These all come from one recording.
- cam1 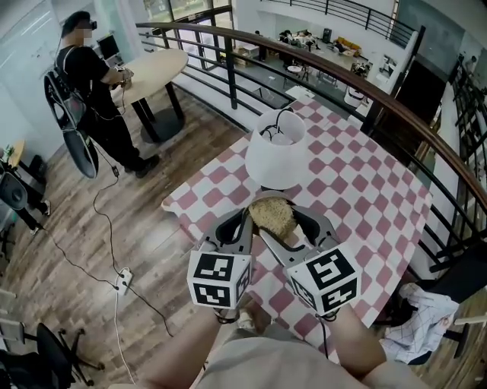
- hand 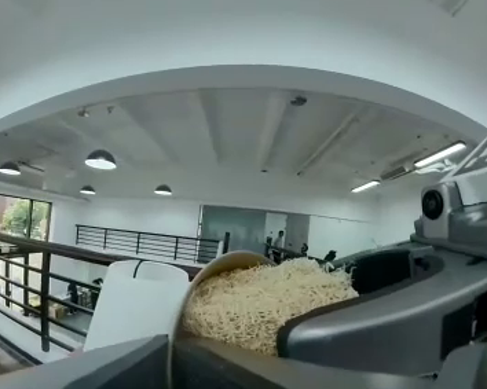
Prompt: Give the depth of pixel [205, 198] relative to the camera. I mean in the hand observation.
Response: 6.99 m

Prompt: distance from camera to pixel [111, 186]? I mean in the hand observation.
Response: 6.61 m

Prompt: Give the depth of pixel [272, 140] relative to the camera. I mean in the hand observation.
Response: 5.37 m

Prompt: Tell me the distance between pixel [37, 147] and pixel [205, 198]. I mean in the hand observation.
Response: 5.46 m

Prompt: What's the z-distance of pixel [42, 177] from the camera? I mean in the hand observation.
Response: 3.96 m

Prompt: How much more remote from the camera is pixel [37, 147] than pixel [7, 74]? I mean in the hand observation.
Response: 2.68 m

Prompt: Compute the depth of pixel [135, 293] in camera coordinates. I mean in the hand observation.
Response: 0.24 m

